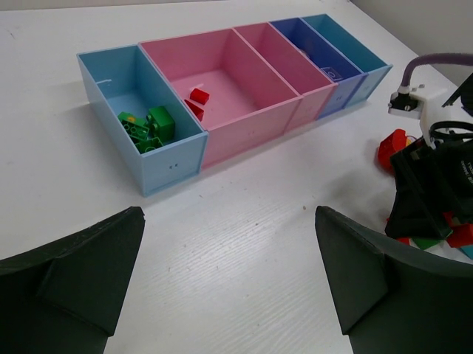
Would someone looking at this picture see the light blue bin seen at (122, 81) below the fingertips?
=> No.
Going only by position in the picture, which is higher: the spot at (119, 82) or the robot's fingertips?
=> The spot at (119, 82).
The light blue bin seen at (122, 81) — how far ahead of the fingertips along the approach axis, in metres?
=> 0.265
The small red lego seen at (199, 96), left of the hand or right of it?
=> left
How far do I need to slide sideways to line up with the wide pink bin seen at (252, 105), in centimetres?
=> right by 2.8
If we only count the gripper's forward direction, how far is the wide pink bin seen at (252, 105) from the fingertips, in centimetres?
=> 29.4
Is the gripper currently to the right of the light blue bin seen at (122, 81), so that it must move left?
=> Yes.
